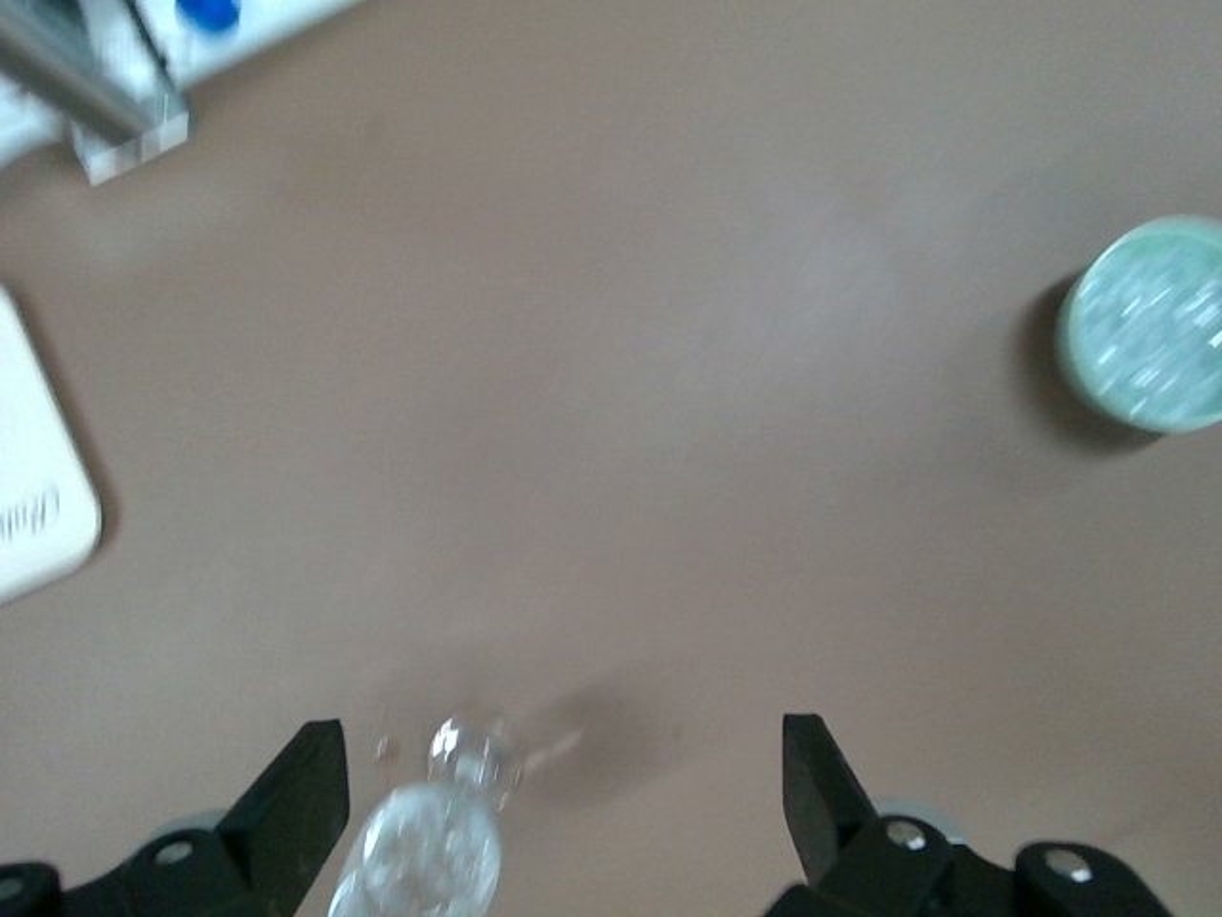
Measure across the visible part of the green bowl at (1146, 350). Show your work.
Real size ~ 13.5 cm
Opposite edges: (1138, 226), (1138, 428)
Size in the image = 428 - 226 = 202 px
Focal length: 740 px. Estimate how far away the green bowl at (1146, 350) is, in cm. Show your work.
Distance from the camera = focal length * real size / size in the image = 740 * 13.5 / 202 = 49.5 cm
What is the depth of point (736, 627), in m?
0.529
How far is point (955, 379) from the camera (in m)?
0.531
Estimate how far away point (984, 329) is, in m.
0.531
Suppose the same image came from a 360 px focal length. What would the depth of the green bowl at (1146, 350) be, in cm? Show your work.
Distance from the camera = focal length * real size / size in the image = 360 * 13.5 / 202 = 24.1 cm
